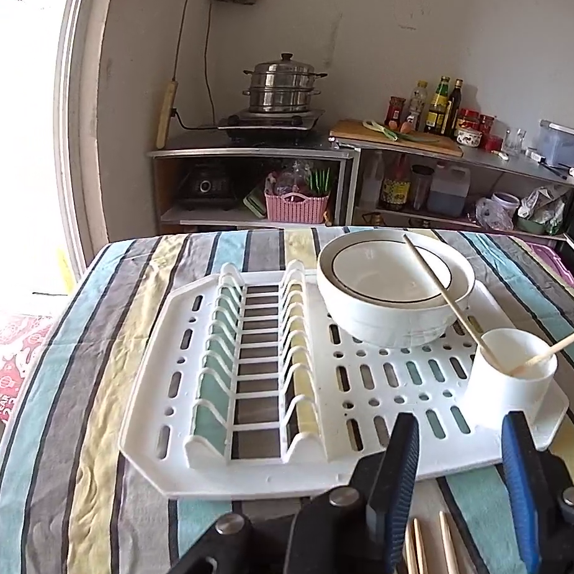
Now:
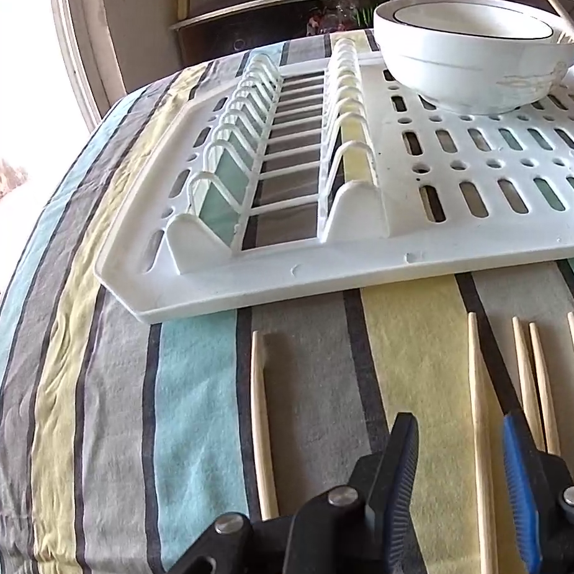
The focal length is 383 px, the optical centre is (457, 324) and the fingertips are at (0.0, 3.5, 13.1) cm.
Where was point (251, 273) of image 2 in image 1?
[239, 478]
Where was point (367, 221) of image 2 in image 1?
[313, 453]
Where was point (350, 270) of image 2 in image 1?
[303, 485]
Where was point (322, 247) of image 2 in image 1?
[285, 465]
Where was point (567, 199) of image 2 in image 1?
[447, 428]
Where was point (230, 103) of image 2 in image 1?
[210, 323]
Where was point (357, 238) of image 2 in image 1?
[306, 461]
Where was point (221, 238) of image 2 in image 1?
[218, 450]
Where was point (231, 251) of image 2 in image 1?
[225, 459]
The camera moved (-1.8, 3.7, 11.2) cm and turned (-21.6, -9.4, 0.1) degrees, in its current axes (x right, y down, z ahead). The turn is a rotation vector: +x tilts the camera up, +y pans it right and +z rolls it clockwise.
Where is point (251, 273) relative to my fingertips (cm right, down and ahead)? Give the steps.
Same point in image 1: (239, 478)
Lens distortion: too large to triangulate
Depth by eye ≈ 15.0 cm
Right of the camera ≈ -9.1 cm
Down from the camera ≈ -2.2 cm
From the fingertips = (right, down, depth) - fingertips = (-9.1, -2.2, 15.0) - (0.0, 3.5, 13.1) = (-9.1, -5.7, 1.9) cm
Would the fingertips close on that exact spot? no
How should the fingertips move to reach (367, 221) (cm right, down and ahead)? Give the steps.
Same point in image 1: (313, 453)
Lens distortion: too large to triangulate
Depth by eye ≈ 16.1 cm
Right of the camera ≈ -4.0 cm
Down from the camera ≈ -4.6 cm
From the fingertips = (right, down, depth) - fingertips = (-4.0, -4.6, 16.1) - (0.0, 3.5, 13.1) = (-4.0, -8.1, 3.0) cm
Would the fingertips close on that exact spot? no
